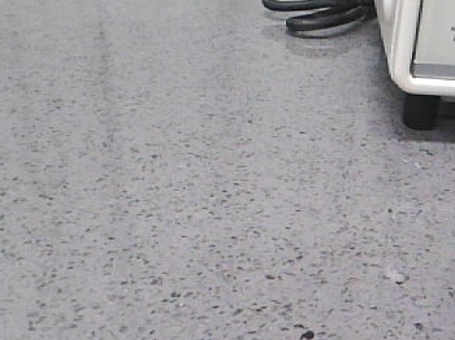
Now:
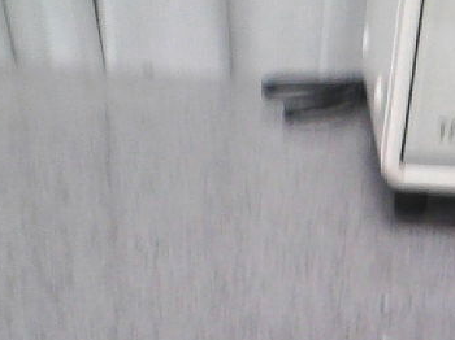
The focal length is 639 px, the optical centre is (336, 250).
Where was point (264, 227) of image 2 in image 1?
[267, 138]
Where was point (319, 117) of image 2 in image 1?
[323, 33]
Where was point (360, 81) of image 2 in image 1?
out of view
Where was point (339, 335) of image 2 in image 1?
[346, 242]
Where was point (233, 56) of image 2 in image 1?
out of view
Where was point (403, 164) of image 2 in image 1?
[413, 67]
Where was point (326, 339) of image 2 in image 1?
[333, 246]
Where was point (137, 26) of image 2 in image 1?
out of view
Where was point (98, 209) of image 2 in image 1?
[92, 119]
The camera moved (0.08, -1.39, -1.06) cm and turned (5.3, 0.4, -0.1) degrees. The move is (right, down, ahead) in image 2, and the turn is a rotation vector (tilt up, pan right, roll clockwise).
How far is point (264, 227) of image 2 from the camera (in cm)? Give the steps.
Same point in image 1: (267, 138)
Lens distortion: small
Corrected for the turn = (267, 138) rotated by (-5.3, -0.4, 0.1) degrees = (263, 198)
Parallax in y = 198 − 227 = -29 px
Pixels from centre = 198 − 250 = -52 px
Depth = (focal length × move down − pixels from centre × move ahead) / parallax = (639 × (-1.39) − (-52) × (-1.06)) / (-29) = (-888.21 − 55.12) / (-29) = -943.33 / (-29) = 32.5 cm
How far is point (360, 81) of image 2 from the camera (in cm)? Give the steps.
Same point in image 1: out of view, so can't triangulate
Depth by eye ≈ 52.4 cm
